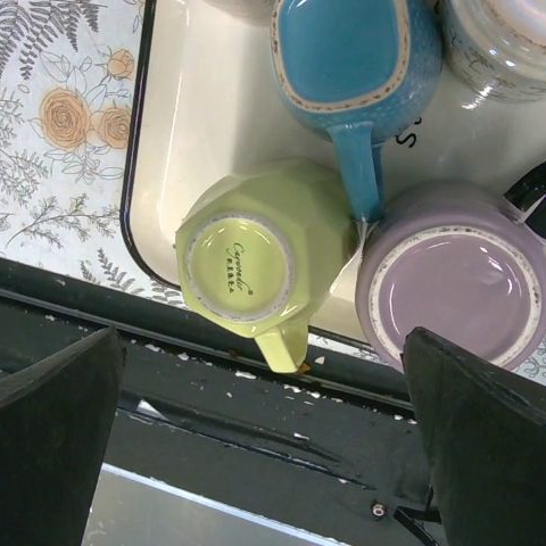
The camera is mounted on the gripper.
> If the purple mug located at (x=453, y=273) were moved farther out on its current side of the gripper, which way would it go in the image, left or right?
right
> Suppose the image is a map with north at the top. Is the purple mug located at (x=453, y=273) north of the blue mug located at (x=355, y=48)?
no
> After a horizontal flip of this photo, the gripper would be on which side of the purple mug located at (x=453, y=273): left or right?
right
